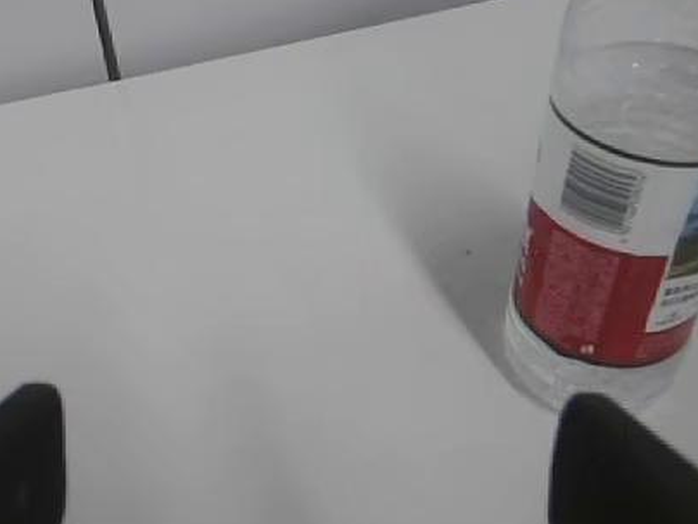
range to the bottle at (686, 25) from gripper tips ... 15.7 cm
